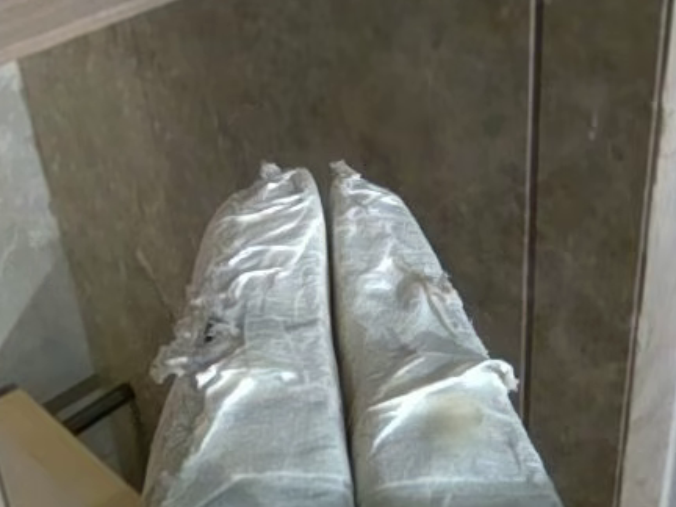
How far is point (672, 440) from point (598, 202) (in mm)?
146

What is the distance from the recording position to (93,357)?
1001 millimetres

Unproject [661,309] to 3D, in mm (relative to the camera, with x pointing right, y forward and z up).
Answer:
(142, 465, -25)

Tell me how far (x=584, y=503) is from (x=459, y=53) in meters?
0.244

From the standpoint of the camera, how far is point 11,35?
0.337 metres

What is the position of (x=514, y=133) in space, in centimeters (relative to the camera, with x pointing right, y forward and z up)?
(7.7, 46.1, 5.3)

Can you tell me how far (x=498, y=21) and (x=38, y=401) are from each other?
2.284 ft

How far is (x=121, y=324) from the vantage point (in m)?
0.909

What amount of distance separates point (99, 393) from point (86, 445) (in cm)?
6.3

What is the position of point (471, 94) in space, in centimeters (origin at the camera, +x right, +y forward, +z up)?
(6.0, 47.0, 7.3)

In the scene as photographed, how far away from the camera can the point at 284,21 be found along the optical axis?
548mm

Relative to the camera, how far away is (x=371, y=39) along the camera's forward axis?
0.505 m

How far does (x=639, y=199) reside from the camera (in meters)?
0.430

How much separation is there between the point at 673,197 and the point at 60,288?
66.2 cm

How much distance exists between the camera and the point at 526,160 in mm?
464

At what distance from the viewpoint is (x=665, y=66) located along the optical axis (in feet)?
1.293

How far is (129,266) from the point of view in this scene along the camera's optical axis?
84.3 cm
